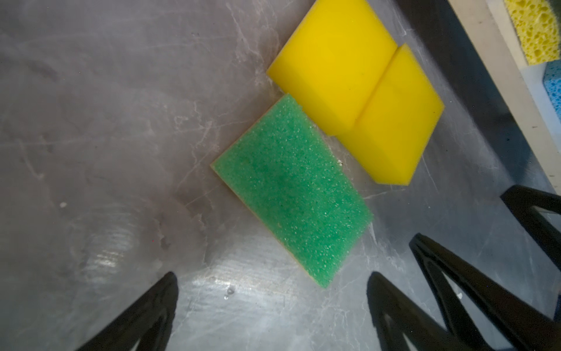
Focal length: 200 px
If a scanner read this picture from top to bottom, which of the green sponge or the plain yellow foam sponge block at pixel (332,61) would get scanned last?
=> the green sponge
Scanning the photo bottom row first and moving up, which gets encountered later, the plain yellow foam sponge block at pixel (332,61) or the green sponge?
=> the plain yellow foam sponge block
